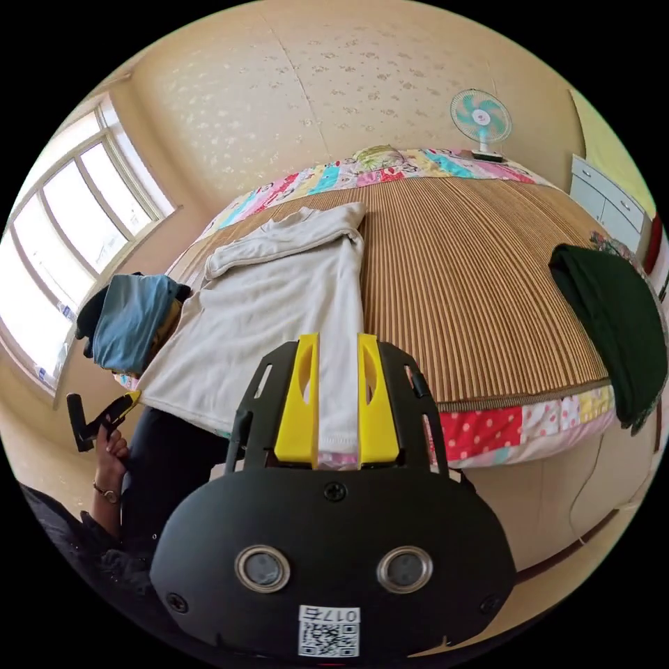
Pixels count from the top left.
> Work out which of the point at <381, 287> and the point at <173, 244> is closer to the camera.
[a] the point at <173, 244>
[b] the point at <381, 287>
[b]
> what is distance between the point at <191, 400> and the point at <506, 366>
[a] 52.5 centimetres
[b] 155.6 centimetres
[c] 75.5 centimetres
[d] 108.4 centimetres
[a]
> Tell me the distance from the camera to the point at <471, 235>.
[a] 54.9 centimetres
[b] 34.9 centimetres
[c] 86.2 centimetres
[b]
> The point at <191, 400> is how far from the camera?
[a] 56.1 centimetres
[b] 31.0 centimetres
[b]
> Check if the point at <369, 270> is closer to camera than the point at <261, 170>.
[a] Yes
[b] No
[a]
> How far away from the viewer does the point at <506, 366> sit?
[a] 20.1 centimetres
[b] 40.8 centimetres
[a]
